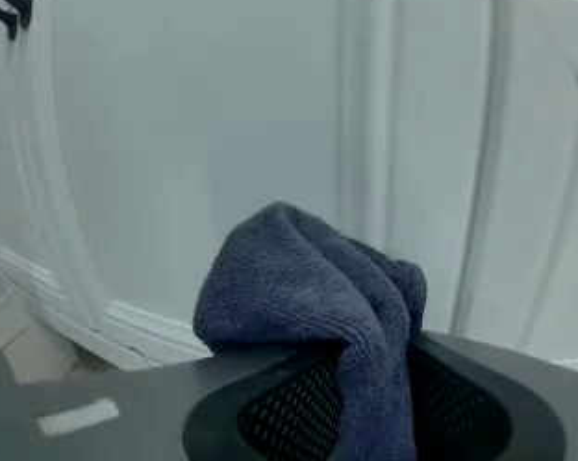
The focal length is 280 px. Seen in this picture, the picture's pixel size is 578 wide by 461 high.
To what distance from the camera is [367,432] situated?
0.290ft

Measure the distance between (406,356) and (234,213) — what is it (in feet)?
0.322

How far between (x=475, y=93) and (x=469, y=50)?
15 millimetres

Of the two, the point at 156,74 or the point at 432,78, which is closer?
the point at 432,78

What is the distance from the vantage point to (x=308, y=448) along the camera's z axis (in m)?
0.084

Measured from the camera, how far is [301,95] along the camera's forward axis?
102 mm

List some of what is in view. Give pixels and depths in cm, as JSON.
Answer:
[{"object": "cloth", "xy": [319, 300], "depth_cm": 8.8}]

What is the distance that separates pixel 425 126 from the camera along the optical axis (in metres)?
0.087

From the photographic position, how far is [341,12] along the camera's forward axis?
82 mm

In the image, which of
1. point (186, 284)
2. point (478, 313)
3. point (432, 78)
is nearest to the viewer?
point (432, 78)

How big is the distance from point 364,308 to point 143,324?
187 mm

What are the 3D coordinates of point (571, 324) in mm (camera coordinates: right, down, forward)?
(139, 55, 92)

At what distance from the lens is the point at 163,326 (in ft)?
0.660

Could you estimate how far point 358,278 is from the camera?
9.4 cm

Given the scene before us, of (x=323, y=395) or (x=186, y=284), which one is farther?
(x=186, y=284)

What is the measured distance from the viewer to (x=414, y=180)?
0.319 ft

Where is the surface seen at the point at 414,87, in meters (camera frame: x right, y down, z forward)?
(0.041, -0.050, 0.083)

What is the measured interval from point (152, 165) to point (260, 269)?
93 millimetres
